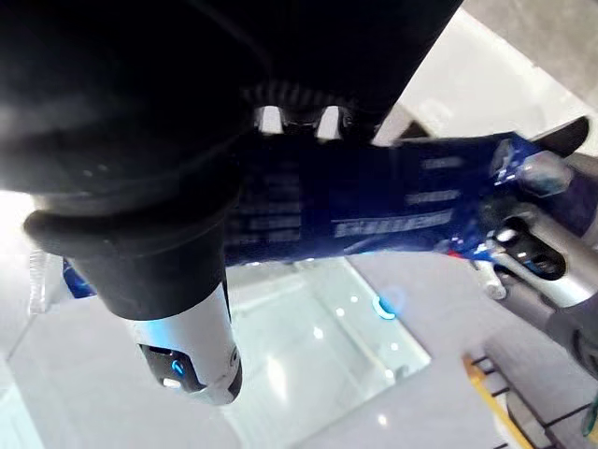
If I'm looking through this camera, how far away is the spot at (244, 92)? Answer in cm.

It's 6.0 cm away.

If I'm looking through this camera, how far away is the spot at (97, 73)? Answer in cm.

Around 3.3 cm.

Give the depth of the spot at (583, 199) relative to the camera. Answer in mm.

The spot at (583, 199) sits about 109 mm away.

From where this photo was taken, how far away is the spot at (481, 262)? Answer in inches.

The depth is 5.6 in.

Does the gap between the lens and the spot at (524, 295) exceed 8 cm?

yes

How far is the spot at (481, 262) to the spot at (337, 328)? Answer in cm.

Around 60.6 cm.

